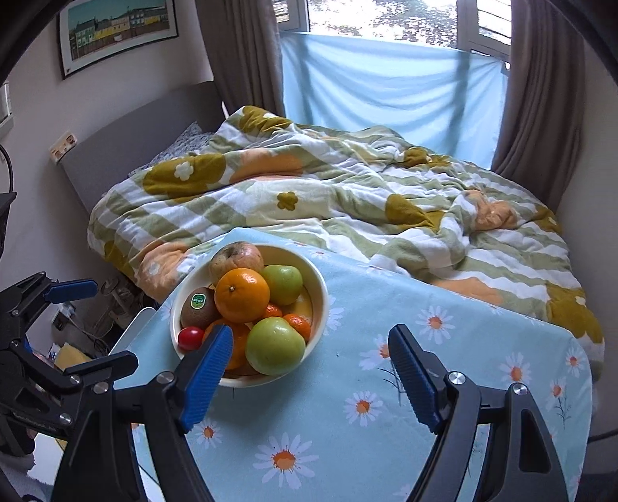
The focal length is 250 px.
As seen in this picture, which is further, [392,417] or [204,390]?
[392,417]

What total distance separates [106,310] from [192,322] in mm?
1268

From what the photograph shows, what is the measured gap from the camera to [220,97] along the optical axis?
4.351 ft

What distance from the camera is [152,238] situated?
70.2 cm

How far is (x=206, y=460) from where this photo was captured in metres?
0.172

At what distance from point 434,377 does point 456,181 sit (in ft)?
3.118

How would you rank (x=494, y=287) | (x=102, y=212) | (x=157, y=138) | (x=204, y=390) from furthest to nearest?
(x=157, y=138)
(x=102, y=212)
(x=494, y=287)
(x=204, y=390)

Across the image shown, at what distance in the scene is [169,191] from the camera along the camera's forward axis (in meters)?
0.790

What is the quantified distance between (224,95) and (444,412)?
174.1 cm

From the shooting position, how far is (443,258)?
515 millimetres

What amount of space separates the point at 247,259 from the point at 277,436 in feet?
0.670

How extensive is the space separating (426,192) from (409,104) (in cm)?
71.0

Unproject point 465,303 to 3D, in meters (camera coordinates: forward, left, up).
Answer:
(0.289, -0.222, -0.071)

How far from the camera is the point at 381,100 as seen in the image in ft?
3.834

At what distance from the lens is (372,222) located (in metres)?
0.695

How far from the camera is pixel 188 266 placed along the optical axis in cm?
61.7

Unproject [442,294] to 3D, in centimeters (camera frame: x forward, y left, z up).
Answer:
(30.5, -18.9, -5.9)

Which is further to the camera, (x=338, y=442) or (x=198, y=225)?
(x=198, y=225)

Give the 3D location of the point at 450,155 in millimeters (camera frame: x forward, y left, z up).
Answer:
(1190, -834, 576)

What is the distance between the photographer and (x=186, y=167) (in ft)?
2.620

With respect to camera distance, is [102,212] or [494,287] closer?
[494,287]

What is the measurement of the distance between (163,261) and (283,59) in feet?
4.501

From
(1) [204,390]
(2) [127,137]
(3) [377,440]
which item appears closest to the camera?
(1) [204,390]
